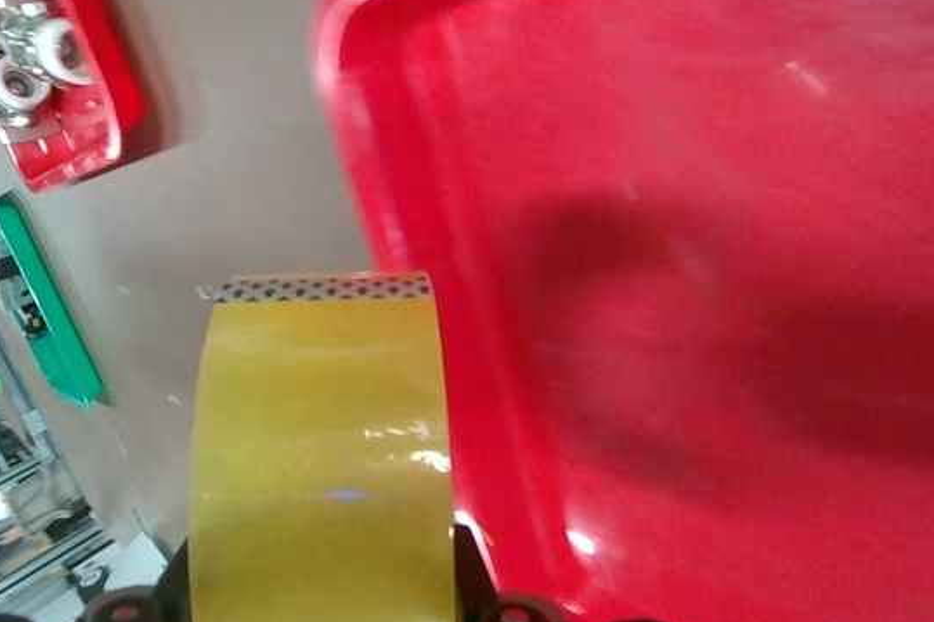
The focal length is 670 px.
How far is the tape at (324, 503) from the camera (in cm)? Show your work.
Real size ≈ 4.8 cm
Opposite edges: (189, 500), (451, 500)
Size in the image = 451 - 189 = 262 px
Distance from the camera = focal length · real size / size in the image = 670 · 4.8 / 262 = 12.3 cm
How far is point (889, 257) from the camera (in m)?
0.170
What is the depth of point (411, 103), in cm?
26.4
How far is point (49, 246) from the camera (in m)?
0.863
